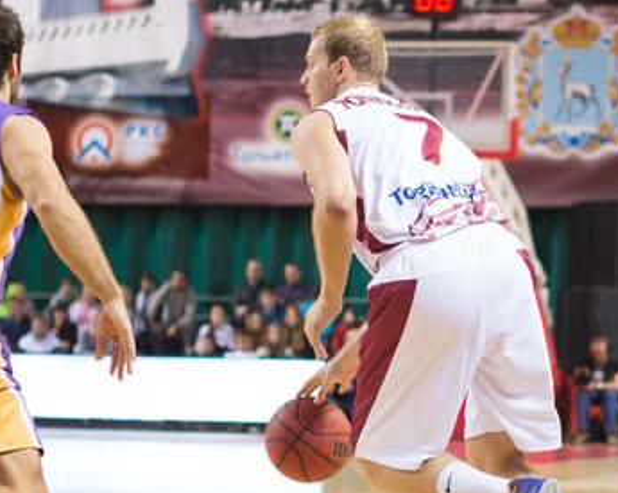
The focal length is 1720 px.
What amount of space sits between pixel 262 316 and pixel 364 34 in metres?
14.3

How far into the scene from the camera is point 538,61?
20.9 meters

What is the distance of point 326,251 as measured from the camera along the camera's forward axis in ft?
16.4

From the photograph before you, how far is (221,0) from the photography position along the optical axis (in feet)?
70.8

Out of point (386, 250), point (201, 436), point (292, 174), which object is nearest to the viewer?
point (386, 250)

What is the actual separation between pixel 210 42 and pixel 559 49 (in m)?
4.31

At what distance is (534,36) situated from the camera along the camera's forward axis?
2083 centimetres

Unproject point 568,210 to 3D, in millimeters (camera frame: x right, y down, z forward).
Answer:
(3306, -454, 22114)

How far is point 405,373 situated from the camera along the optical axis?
5.10 metres

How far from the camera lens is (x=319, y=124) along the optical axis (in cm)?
523

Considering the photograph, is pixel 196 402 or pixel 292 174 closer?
pixel 196 402

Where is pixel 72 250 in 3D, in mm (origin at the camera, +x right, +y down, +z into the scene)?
(-610, 9, 4410)

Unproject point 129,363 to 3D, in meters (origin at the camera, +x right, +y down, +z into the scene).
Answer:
(-0.48, 0.31, 4.61)

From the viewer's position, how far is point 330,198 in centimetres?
498

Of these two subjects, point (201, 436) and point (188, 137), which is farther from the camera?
point (188, 137)

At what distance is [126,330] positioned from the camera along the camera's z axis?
444 cm

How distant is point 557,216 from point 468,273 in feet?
56.9

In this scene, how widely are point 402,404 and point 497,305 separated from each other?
40 centimetres

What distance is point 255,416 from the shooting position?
18.0 m

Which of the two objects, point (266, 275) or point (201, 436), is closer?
point (201, 436)

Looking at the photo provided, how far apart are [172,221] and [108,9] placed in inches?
129

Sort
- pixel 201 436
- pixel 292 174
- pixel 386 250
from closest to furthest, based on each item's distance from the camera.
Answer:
pixel 386 250 → pixel 201 436 → pixel 292 174

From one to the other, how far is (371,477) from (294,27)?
16649 mm
